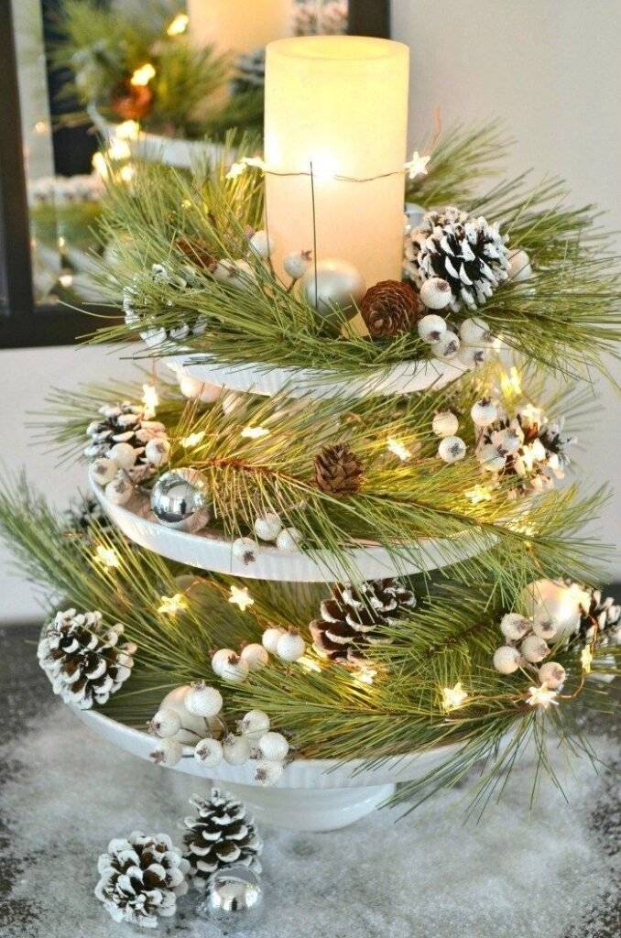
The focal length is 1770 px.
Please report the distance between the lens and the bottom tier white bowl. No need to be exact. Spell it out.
Ninety-four centimetres
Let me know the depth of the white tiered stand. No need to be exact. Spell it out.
Ninety-three centimetres
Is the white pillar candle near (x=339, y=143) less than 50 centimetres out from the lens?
No
